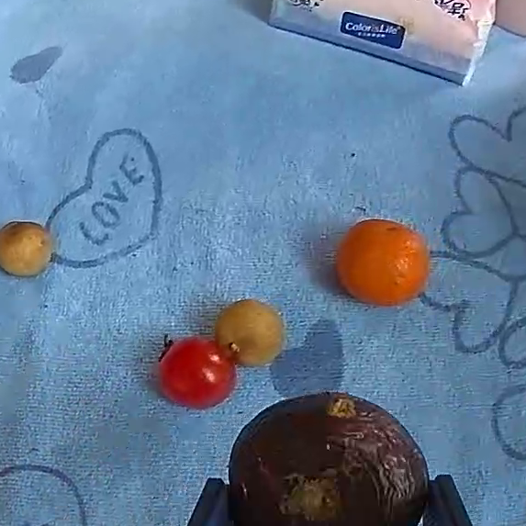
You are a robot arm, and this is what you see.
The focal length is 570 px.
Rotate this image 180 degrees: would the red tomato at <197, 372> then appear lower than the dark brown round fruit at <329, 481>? yes
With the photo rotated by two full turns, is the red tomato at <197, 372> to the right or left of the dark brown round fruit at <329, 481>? left
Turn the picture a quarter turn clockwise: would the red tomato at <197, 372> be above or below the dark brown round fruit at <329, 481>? above
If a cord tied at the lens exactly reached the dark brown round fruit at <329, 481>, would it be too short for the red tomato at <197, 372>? yes
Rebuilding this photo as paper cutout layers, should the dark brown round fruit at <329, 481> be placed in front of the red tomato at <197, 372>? yes
